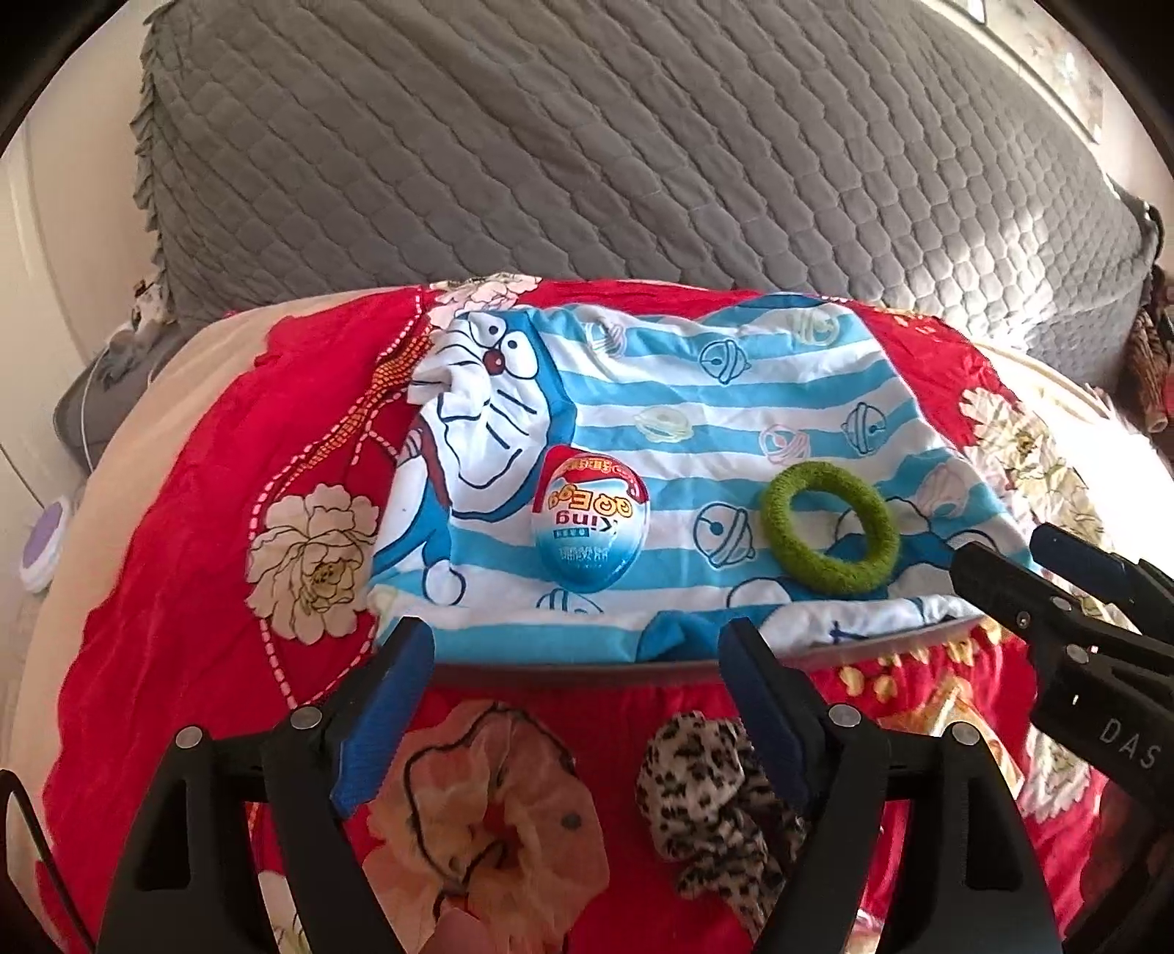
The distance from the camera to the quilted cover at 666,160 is thirty-eight centimetres.
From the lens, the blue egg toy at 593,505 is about nineteen centimetres away.
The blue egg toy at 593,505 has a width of five centimetres.
